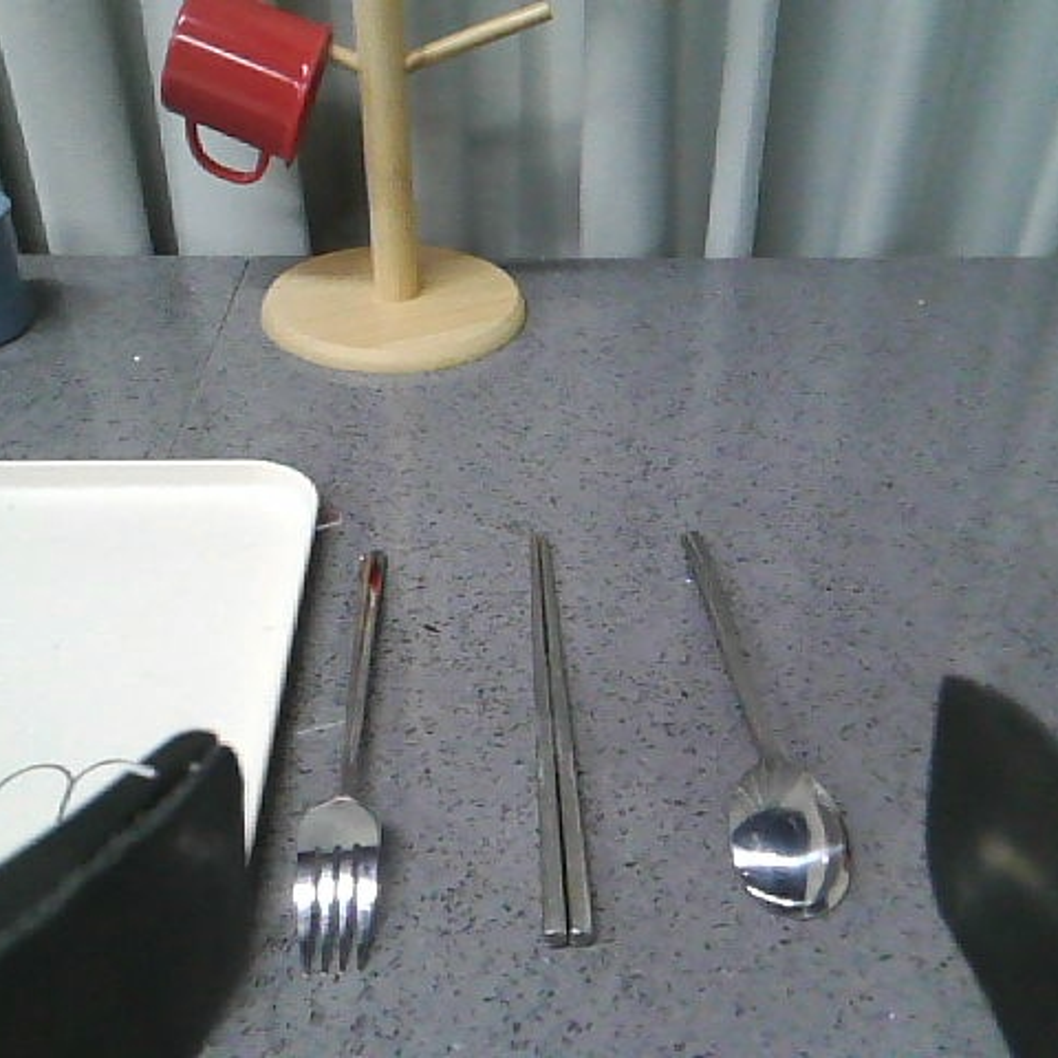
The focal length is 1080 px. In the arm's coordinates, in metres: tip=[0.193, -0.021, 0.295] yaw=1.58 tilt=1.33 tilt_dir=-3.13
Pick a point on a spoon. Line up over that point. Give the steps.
Spoon: pixel (787, 825)
Where the gripper would land: below the image
Error right in the image ≈ 0.058 m
Error up in the image ≈ 0.147 m
Image right, in the arm's axes = (cos(yaw), sin(yaw)) = (cos(1.58), sin(1.58)) = (-0.009, 1.000)
Image up, in the arm's axes = (-sin(yaw), cos(yaw)) = (-1.000, -0.009)
Move = error right · image right + error up · image up = 0.058 · (-0.009, 1.000) + 0.147 · (-1.000, -0.009) = (-0.148, 0.057) m
New position = tip + move = (0.193, -0.021) + (-0.148, 0.057) = (0.045, 0.036) m
Distance to move = √((-0.148)² + 0.057²) = 0.159 m
Lined up before moving (within 0.02 m)? 0.159 ≥ 0.02, so no
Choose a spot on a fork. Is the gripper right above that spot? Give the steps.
Fork: pixel (338, 838)
Where the gripper would land: below the image
Error right in the image ≈ -0.078 m
Error up in the image ≈ 0.134 m
Image right, in the arm's axes = (cos(yaw), sin(yaw)) = (cos(1.58), sin(1.58)) = (-0.009, 1.000)
Image up, in the arm's axes = (-sin(yaw), cos(yaw)) = (-1.000, -0.009)
Move = error right · image right + error up · image up = -0.078 · (-0.009, 1.000) + 0.134 · (-1.000, -0.009) = (-0.133, -0.079) m
New position = tip + move = (0.193, -0.021) + (-0.133, -0.079) = (0.060, -0.100) m
Distance to move = √((-0.133)² + (-0.079)²) = 0.155 m
Lined up (within 0.02 m)? 0.155 ≥ 0.02, so no
